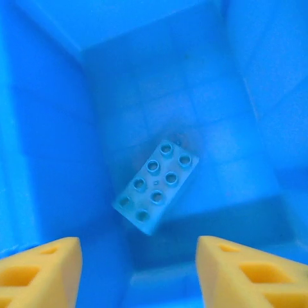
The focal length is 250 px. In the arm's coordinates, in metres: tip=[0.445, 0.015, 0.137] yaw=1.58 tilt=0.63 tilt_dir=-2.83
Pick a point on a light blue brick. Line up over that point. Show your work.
Light blue brick: at (156, 186)
Spot straight below the gripper: (168, 217)
Offset right in the image ≈ -0.006 m
Offset up in the image ≈ 0.025 m
Image right, in the arm's axes = (cos(yaw), sin(yaw)) = (cos(1.58), sin(1.58)) = (-0.009, 1.000)
Image up, in the arm's axes = (-sin(yaw), cos(yaw)) = (-1.000, -0.009)
Move = offset right × image right + offset up × image up = -0.006 × (-0.009, 1.000) + 0.025 × (-1.000, -0.009) = (-0.025, -0.006) m
Target = tip + move = (0.445, 0.015) + (-0.025, -0.006) = (0.420, 0.009) m
Length of the move = √((-0.025)² + (-0.006)²) = 0.026 m
Lined up to begin with (within 0.02 m)? 0.026 ≥ 0.02, so no
